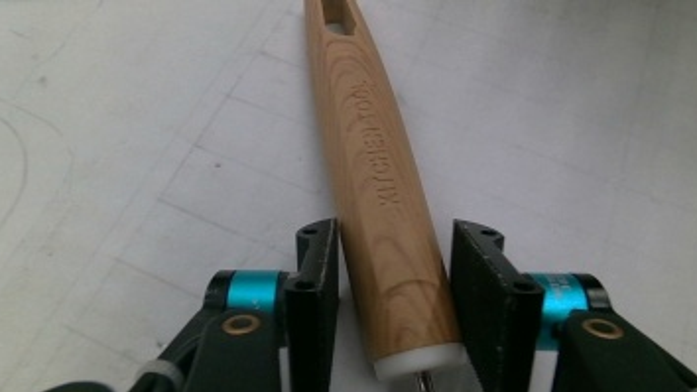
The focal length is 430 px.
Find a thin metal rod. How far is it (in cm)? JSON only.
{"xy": [426, 383], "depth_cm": 8.1}
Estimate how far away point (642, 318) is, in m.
0.112
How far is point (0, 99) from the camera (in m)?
0.128
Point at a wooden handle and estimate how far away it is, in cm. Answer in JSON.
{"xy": [390, 247], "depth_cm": 8.5}
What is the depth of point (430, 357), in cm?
8.0
